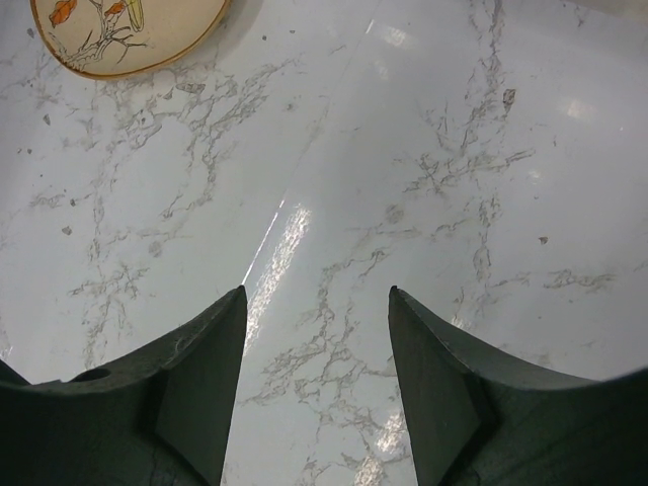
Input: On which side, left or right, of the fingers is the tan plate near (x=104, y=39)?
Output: left
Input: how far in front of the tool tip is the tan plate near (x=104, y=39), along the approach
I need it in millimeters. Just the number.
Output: 259
